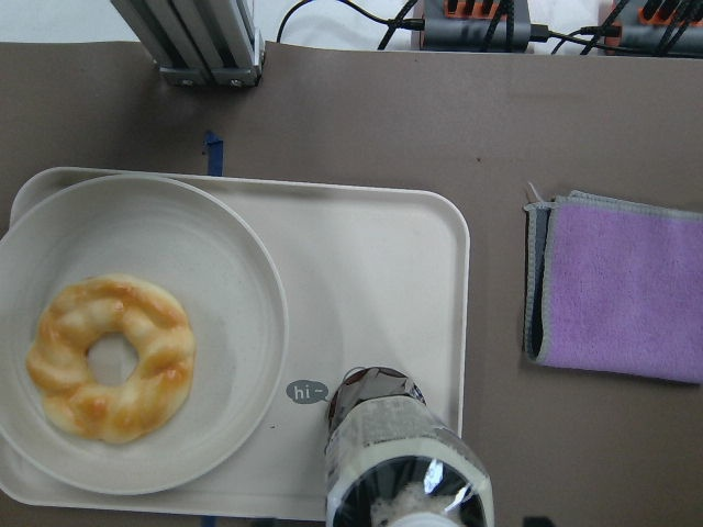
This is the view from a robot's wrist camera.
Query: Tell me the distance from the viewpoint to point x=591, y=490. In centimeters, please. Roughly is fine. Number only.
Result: 35
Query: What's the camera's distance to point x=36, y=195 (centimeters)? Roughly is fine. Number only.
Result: 35
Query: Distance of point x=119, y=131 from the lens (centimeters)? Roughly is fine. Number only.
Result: 36
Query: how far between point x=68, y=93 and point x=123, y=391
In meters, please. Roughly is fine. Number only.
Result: 0.21
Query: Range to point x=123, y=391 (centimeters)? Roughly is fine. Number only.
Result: 32
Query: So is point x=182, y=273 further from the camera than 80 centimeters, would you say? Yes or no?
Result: no
